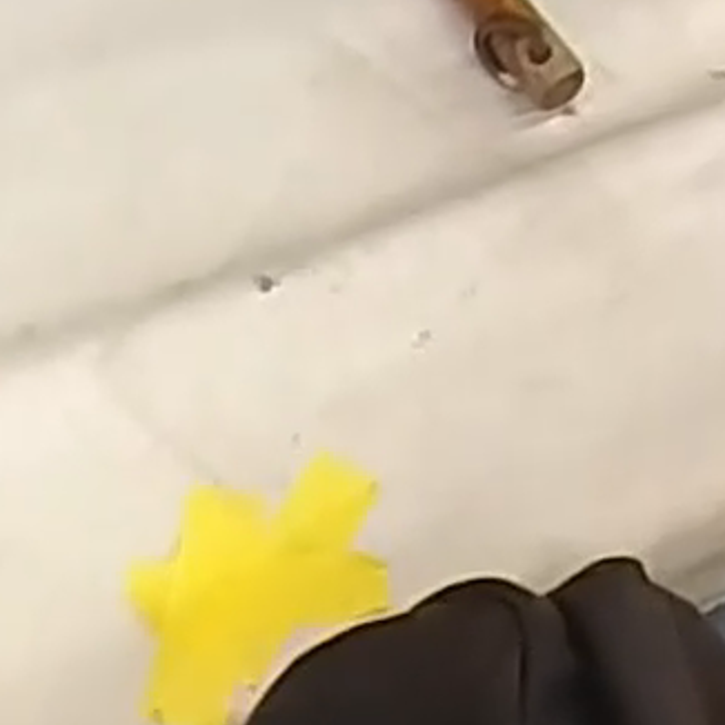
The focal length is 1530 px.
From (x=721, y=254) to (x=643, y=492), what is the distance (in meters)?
0.057

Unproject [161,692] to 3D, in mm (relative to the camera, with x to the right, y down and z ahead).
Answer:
(-36, 58, 266)

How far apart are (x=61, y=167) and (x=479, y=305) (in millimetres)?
90

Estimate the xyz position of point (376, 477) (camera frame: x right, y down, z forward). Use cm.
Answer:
(0.3, 2.2, 29.0)

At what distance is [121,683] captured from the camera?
0.876ft

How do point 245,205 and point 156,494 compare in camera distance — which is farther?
point 245,205

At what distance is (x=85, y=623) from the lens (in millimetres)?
272

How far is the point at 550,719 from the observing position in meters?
0.225

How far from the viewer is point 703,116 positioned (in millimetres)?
326

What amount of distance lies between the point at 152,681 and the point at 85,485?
0.040m

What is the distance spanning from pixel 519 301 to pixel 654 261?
0.030m

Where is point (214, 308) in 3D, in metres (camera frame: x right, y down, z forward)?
(-0.028, -0.010, 0.296)

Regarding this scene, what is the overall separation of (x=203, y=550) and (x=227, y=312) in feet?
0.154

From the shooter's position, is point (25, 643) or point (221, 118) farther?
point (221, 118)

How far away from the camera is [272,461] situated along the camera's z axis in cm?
28.9

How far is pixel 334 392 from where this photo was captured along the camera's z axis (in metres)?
0.296

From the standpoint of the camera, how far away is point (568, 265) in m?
0.311

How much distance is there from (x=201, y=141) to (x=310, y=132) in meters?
0.023

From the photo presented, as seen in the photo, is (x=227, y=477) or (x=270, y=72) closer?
(x=227, y=477)

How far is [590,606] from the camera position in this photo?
244 mm

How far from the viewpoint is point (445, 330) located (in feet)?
0.993
